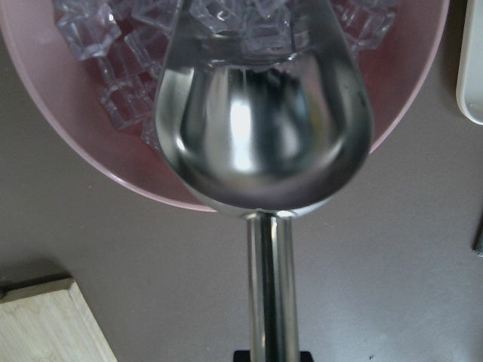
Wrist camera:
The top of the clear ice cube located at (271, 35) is 11.5 cm above the table.
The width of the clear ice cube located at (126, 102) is 2.6 cm.
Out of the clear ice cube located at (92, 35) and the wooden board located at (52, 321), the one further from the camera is the wooden board.
